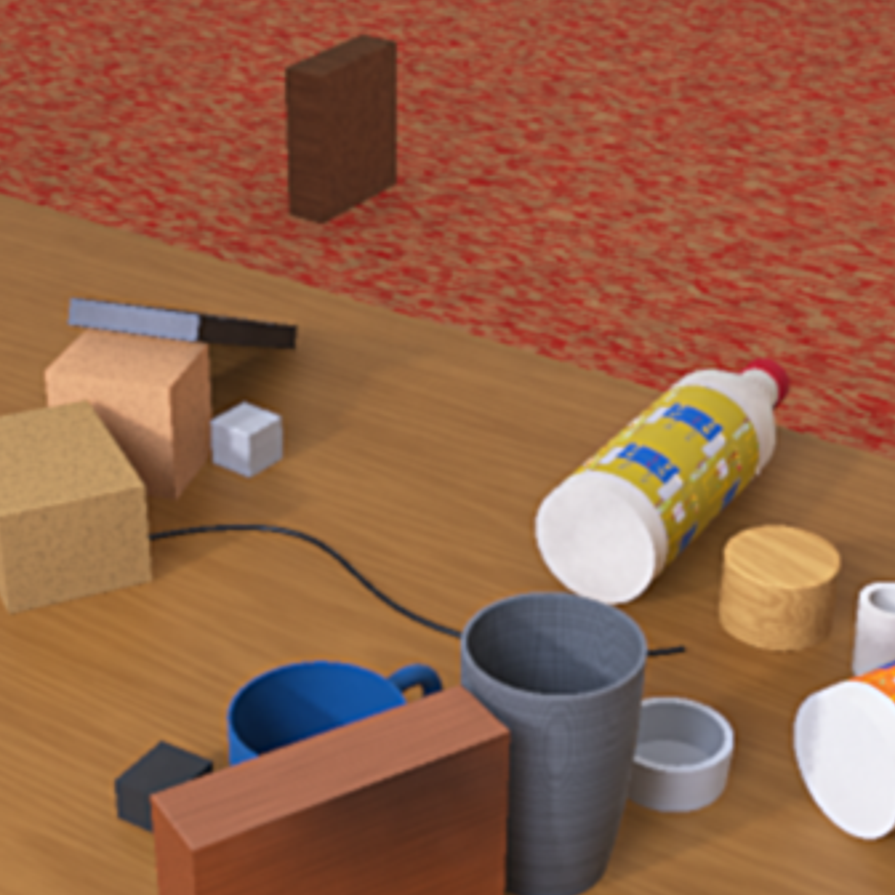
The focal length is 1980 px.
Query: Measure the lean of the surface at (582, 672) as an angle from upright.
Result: around 3°
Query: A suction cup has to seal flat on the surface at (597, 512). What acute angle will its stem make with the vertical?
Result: around 90°
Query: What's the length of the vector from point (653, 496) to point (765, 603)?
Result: around 7.9 centimetres
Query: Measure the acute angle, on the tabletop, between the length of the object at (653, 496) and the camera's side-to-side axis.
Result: around 58°
